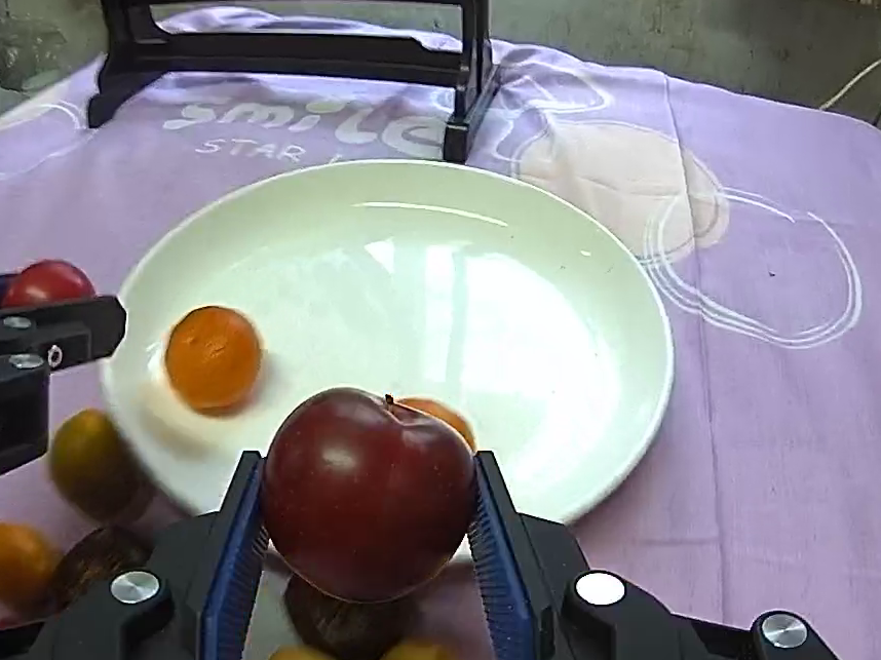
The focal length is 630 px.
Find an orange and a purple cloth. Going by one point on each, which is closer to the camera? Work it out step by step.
Orange: at (215, 353), depth ≈ 25.5 cm
Purple cloth: at (859, 460), depth ≈ 22.4 cm
Comparison: 22.4 < 25.5
Answer: purple cloth
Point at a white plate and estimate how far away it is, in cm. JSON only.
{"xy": [466, 288], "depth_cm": 32.7}
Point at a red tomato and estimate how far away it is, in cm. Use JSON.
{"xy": [49, 279], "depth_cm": 16.8}
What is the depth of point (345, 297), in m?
0.327
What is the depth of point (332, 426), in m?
0.103
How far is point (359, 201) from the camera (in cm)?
37.0
